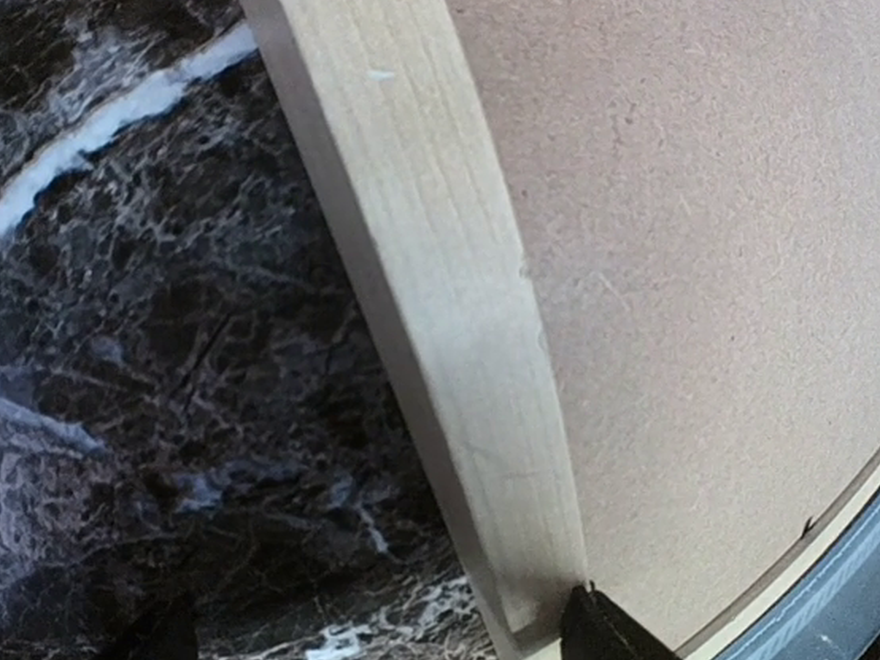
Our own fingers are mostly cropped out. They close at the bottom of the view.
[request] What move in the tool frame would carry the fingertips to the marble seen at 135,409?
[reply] 4.0 cm to the left, 4.3 cm up, 0.9 cm forward.
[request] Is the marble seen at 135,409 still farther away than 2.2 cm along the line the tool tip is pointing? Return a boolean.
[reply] False
